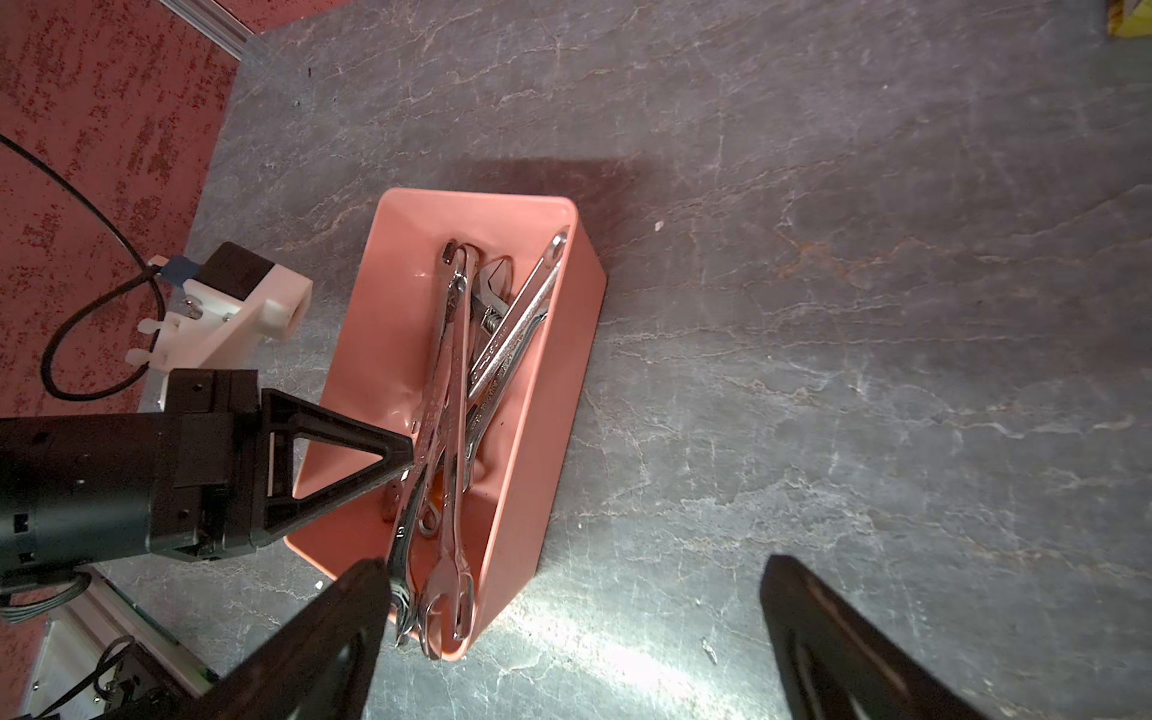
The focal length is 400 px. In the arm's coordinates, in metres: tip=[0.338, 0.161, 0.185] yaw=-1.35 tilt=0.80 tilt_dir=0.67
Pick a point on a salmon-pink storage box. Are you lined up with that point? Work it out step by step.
Salmon-pink storage box: at (378, 371)
Where the gripper would land, going straight down: (687, 508)
Gap right in the image: about -0.214 m
Gap up in the image: about 0.086 m
Image right, in the arm's axes = (cos(yaw), sin(yaw)) = (cos(-1.35), sin(-1.35)) = (0.219, -0.976)
Image up, in the arm's axes = (-sin(yaw), cos(yaw)) = (0.976, 0.219)
Move = gap right * image right + gap up * image up = -0.214 * (0.219, -0.976) + 0.086 * (0.976, 0.219) = (0.037, 0.228) m
New position = tip + move = (0.338, 0.161) + (0.037, 0.228) = (0.375, 0.389) m
Distance to move = sqrt(0.037^2 + 0.228^2) = 0.231 m
Lined up (within 0.02 m)? 0.231 >= 0.02, so no
